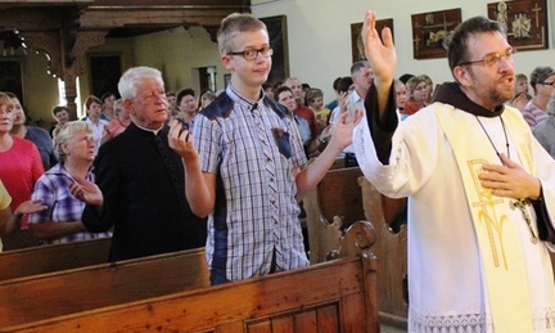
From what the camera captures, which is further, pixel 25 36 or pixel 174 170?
pixel 25 36

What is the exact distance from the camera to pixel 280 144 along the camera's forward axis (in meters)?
3.05

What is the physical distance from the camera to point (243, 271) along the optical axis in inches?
118

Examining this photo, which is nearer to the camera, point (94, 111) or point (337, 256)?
point (337, 256)

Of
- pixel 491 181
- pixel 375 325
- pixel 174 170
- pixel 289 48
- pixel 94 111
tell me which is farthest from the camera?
pixel 289 48

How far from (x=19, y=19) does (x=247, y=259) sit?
10107 millimetres

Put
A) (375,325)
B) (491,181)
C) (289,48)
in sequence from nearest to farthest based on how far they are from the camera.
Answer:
(491,181) < (375,325) < (289,48)

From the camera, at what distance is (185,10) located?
1391 cm

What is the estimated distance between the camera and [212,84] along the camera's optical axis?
1671 centimetres

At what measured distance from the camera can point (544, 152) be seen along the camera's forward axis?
2986 millimetres

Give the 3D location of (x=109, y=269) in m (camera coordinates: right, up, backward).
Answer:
(-0.68, -0.42, -3.68)

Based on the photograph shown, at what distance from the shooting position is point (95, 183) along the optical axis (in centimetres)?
398

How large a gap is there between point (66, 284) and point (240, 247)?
951 mm

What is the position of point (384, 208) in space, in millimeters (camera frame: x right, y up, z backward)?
(739, -292, -6146)

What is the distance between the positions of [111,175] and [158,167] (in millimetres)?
202

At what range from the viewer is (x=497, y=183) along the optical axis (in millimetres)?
2688

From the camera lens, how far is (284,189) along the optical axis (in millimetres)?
3019

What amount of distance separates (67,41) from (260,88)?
10.0m

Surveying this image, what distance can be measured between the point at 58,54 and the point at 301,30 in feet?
12.1

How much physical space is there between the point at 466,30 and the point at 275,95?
6.77 meters

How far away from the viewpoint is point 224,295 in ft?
9.50

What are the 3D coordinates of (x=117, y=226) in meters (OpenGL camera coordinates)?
(-0.70, -0.26, -3.95)

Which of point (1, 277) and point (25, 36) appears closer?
point (1, 277)
